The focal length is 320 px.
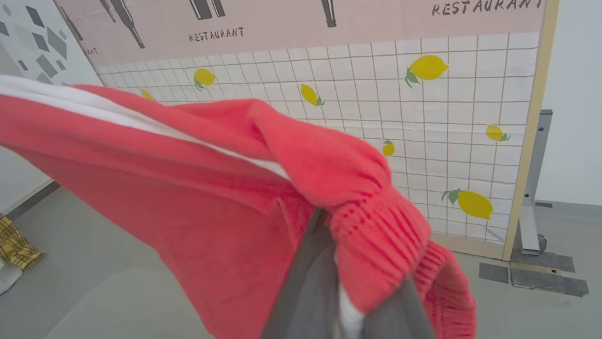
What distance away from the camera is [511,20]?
0.472 metres

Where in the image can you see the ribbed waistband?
(375,228)

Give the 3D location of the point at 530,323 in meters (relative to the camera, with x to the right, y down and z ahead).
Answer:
(0.527, 0.358, 0.679)

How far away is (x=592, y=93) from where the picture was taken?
614mm

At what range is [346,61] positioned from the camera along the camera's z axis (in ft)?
2.155

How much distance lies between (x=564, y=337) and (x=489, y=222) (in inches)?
11.21

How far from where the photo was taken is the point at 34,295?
1245mm

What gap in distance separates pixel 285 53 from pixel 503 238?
70.3cm

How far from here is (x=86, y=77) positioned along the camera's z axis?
1133 mm

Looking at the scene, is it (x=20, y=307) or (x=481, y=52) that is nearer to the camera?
(x=481, y=52)

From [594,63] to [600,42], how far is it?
4.5cm

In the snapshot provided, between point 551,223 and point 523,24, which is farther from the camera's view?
point 551,223

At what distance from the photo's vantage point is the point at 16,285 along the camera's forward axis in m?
1.321

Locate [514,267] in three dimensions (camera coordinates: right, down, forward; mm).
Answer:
(565, 261, 784)

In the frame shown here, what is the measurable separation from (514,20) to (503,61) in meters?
0.071

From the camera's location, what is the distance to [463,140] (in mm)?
641

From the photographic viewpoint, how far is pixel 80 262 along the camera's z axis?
131.5 centimetres

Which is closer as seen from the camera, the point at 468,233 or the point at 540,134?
the point at 540,134
